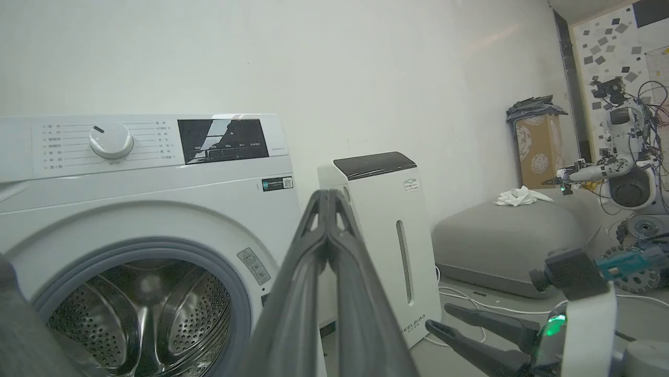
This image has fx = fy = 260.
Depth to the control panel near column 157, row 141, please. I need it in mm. It's roughly 417 mm from the lens.
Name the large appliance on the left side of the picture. a front-loading washing machine
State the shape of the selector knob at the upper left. round
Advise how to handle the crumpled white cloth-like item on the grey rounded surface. Pinch a raised fold gently from above and lift it straight up.
